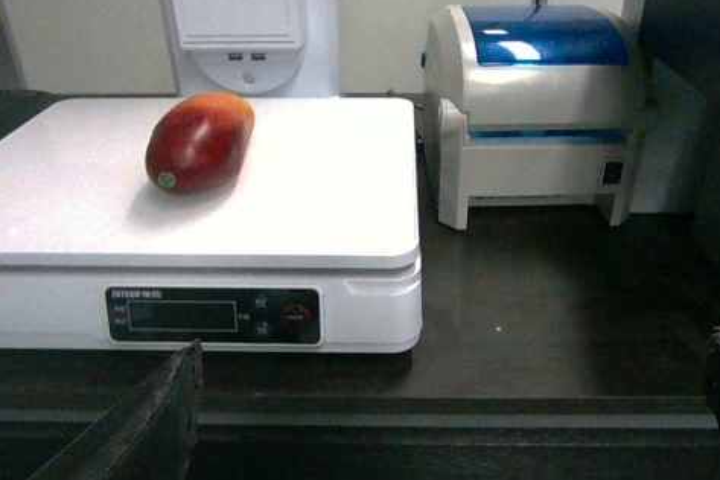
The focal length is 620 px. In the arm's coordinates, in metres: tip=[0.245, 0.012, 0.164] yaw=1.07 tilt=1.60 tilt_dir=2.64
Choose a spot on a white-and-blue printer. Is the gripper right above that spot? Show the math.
White-and-blue printer: at (538, 105)
Where the gripper would land: below the picture
Error right in the picture: about 0.108 m
Error up in the picture: about 0.409 m
Picture right, in the arm's axes = (cos(yaw), sin(yaw)) = (cos(1.07), sin(1.07)) = (0.480, 0.877)
Picture up, in the arm's axes = (-sin(yaw), cos(yaw)) = (-0.877, 0.480)
Move = error right * picture right + error up * picture up = 0.108 * (0.480, 0.877) + 0.409 * (-0.877, 0.480) = (-0.307, 0.291) m
Target = tip + move = (0.245, 0.012) + (-0.307, 0.291) = (-0.062, 0.303) m
Distance to move = sqrt((-0.307)^2 + 0.291^2) = 0.423 m
Lined up (within 0.02 m)? 0.423 >= 0.02, so no
